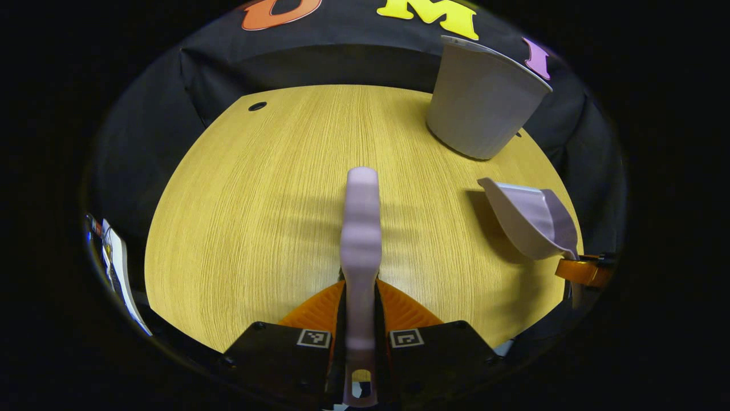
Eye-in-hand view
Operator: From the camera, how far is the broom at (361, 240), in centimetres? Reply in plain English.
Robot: Looking through the camera, the broom at (361, 240) is about 13.6 centimetres away.
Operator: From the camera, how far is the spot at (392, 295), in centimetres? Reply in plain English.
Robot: Looking through the camera, the spot at (392, 295) is about 11.7 centimetres away.
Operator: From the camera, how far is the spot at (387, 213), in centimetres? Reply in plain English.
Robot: Looking through the camera, the spot at (387, 213) is about 21.1 centimetres away.
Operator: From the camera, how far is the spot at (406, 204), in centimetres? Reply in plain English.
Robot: Looking through the camera, the spot at (406, 204) is about 21.9 centimetres away.
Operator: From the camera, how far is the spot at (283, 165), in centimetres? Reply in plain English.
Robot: Looking through the camera, the spot at (283, 165) is about 24.0 centimetres away.
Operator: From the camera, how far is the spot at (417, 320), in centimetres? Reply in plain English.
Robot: Looking through the camera, the spot at (417, 320) is about 8.7 centimetres away.
